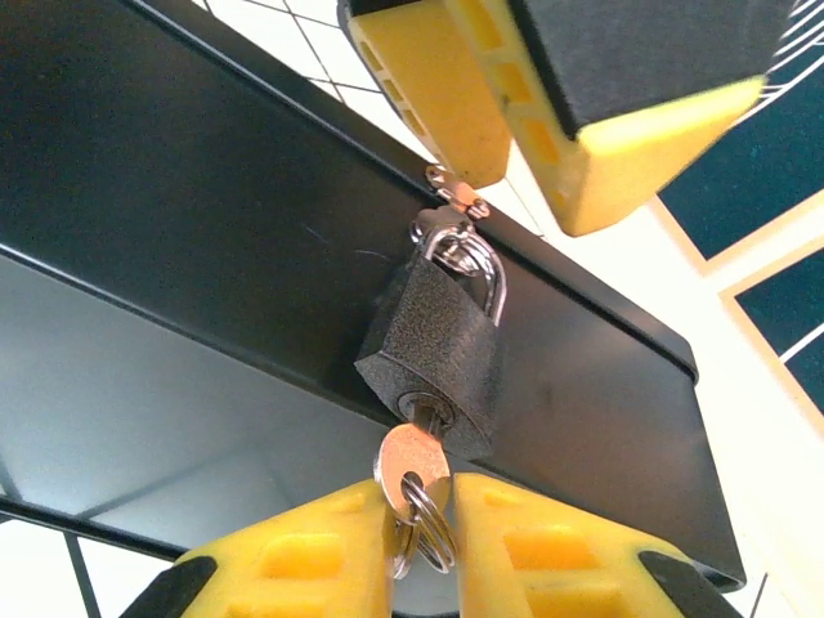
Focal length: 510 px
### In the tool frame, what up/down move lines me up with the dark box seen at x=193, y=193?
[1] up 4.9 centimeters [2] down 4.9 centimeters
1

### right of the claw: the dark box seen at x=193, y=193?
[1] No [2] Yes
1

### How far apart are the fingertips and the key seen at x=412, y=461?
1.1 centimeters.

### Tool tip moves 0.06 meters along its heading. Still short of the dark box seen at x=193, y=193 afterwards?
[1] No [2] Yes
1

